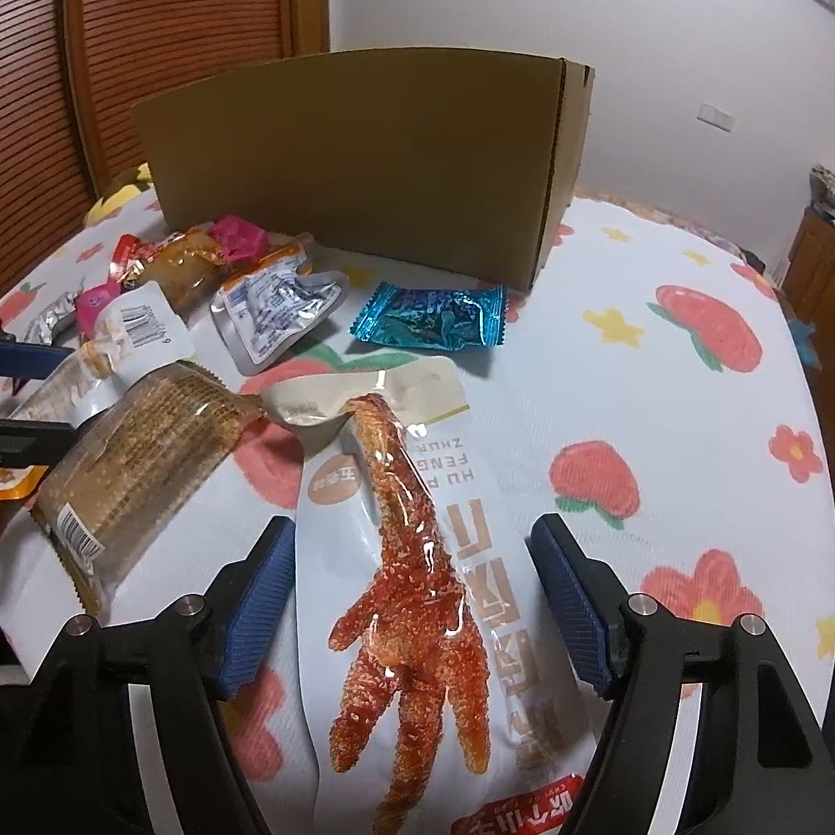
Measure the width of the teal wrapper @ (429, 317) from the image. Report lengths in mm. About 26 mm across.
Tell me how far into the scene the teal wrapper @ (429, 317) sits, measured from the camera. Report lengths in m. Looks like 0.167 m.
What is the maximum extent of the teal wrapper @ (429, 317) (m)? Around 0.063 m, longest side.
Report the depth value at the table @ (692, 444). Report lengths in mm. Depth: 141 mm.
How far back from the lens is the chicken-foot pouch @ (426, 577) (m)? Depth: 0.098 m.
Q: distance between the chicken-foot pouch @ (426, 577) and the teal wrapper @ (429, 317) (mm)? ~107 mm
